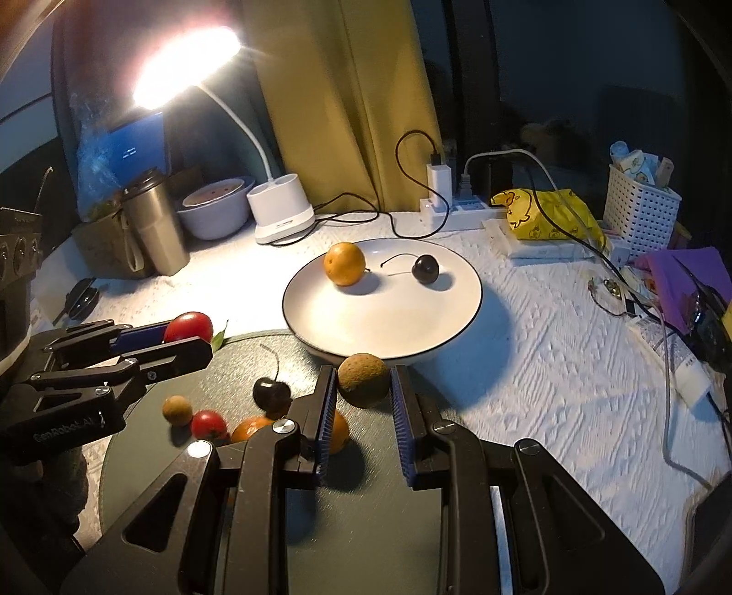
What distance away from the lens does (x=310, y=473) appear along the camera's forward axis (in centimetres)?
6.6

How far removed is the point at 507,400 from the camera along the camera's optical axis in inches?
6.87

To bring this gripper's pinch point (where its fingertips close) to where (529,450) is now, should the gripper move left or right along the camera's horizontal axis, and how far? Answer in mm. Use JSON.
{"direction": "right", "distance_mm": 46}

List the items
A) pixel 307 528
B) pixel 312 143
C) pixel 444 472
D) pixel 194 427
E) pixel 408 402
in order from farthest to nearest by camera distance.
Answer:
1. pixel 312 143
2. pixel 194 427
3. pixel 307 528
4. pixel 408 402
5. pixel 444 472

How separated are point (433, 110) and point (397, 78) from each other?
67 mm

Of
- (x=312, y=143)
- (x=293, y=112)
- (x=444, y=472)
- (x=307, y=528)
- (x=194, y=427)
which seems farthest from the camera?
(x=312, y=143)

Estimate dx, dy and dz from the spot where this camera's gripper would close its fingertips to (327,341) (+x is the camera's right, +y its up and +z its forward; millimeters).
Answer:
(-31, 1, 102)

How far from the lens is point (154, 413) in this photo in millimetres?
191

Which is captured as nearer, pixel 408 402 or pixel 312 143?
pixel 408 402

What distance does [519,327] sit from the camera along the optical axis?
22.3 centimetres

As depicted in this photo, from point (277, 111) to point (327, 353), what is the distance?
0.388m

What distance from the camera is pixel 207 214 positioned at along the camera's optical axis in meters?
0.392

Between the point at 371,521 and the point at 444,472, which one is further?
the point at 371,521

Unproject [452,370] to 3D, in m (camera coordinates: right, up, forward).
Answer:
(0.069, -0.054, 0.204)

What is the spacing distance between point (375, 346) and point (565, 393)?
0.159 m

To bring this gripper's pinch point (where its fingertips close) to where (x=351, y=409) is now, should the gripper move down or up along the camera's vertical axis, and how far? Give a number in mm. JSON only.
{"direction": "down", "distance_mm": 41}

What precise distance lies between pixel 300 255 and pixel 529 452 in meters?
0.355

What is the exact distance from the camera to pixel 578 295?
0.236 meters

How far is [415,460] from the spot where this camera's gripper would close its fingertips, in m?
0.062

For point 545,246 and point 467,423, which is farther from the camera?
point 545,246

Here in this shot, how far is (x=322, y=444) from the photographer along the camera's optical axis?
7.6 cm

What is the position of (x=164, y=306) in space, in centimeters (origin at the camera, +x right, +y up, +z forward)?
(-27.3, -1.0, 32.0)

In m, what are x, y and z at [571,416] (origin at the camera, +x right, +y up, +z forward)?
(0.150, -0.084, 0.149)

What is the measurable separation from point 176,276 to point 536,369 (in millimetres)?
478

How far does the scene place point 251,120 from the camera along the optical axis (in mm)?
359

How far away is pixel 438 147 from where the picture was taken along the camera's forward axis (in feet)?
1.154

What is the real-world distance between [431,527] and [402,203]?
0.431m
